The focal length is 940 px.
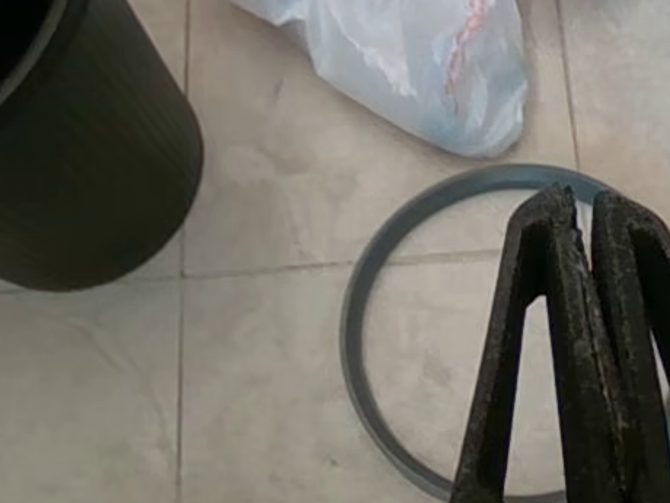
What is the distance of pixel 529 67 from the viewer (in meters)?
0.720

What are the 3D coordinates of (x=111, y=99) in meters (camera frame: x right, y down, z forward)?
(-0.127, -0.088, 0.574)

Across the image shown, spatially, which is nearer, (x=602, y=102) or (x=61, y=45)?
(x=61, y=45)

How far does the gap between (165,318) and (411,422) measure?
0.648ft

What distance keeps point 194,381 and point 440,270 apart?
0.192m

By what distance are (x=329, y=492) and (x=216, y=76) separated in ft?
1.116

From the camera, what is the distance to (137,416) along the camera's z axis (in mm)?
693

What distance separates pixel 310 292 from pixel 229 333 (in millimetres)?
65

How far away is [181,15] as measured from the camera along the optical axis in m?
0.798

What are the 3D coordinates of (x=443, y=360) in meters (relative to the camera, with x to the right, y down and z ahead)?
(0.077, 0.078, 0.664)

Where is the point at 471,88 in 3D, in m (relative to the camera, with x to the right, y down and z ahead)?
(0.096, -0.115, 0.659)

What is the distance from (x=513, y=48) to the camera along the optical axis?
2.173 ft

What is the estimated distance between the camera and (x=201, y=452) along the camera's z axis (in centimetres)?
67.5

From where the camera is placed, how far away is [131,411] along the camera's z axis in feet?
2.279

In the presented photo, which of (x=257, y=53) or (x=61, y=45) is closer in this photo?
(x=61, y=45)

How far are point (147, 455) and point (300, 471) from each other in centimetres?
10.8

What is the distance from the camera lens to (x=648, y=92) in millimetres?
692

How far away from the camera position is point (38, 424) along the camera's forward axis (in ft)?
2.314

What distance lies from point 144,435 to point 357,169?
0.801ft

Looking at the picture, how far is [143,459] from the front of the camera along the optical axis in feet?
2.237
